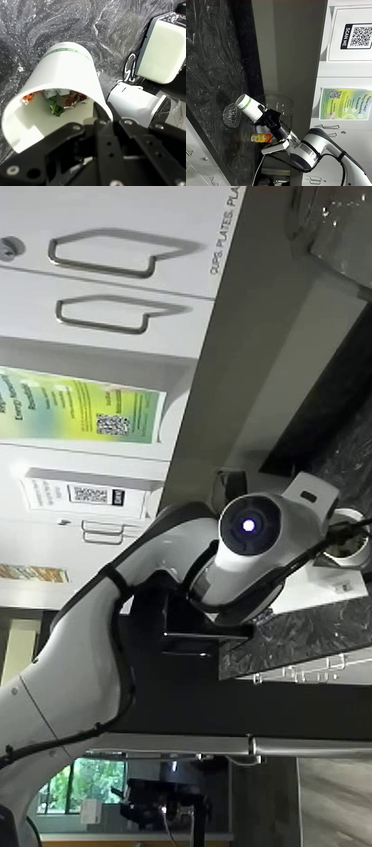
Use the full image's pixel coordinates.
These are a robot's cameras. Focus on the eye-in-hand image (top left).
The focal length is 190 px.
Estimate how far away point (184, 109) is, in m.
1.101
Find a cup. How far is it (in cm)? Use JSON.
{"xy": [66, 72], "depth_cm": 14.7}
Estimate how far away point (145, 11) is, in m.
0.678
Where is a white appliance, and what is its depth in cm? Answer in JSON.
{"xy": [131, 103], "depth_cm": 74.1}
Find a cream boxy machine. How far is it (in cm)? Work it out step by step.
Location: (168, 51)
Opposite edges: (155, 82), (182, 14)
Apparent size = √((182 − 155)² + (82 − 14)²) = 73 px
Real size ≈ 31.9 cm
Depth = focal length × real size / apparent size = 190 × 31.9 / 73 = 83.0 cm
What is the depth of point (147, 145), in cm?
9.5
